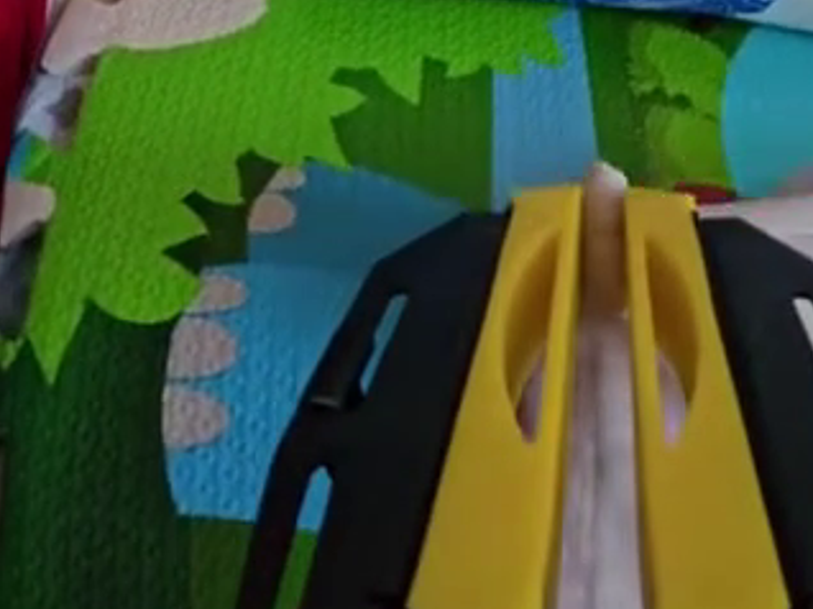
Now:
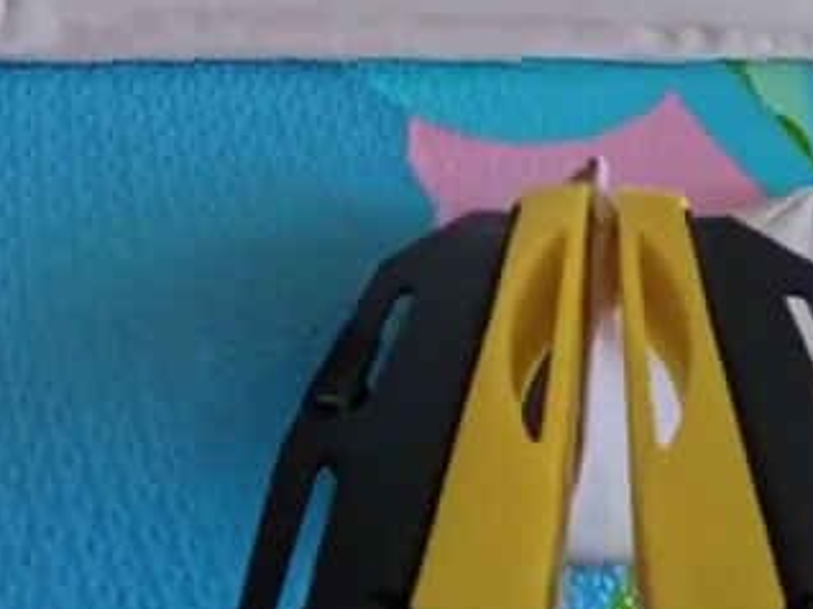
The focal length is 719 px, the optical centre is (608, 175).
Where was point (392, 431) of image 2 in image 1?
on the gripper
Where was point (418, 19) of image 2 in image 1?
out of view
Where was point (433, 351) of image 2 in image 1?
on the gripper
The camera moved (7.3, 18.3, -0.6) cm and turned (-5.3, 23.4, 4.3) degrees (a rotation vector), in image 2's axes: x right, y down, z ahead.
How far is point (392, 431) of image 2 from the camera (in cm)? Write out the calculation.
Match in image 1: it moves with the camera, so can't triangulate
Depth by eye ≈ 7.7 cm
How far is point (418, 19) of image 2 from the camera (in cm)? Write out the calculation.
Match in image 1: out of view, so can't triangulate
Depth by eye ≈ 24.6 cm
